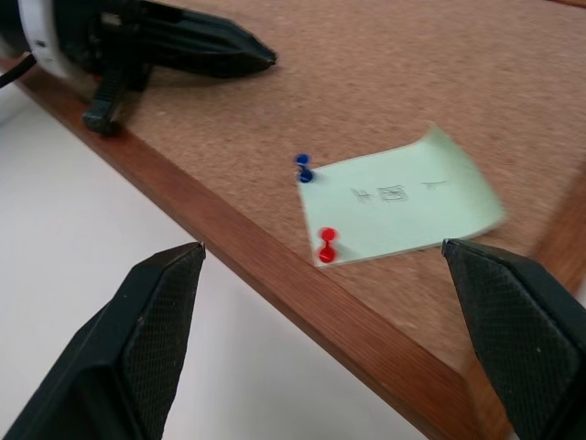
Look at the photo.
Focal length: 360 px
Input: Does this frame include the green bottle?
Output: No
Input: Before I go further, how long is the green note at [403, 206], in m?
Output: Around 0.080 m
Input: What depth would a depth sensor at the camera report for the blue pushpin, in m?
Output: Around 0.158 m
